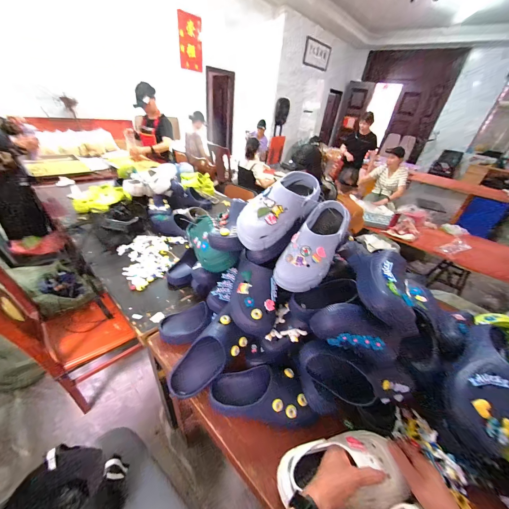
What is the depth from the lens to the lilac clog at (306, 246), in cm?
54.7
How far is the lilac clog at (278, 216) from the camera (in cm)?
55.3
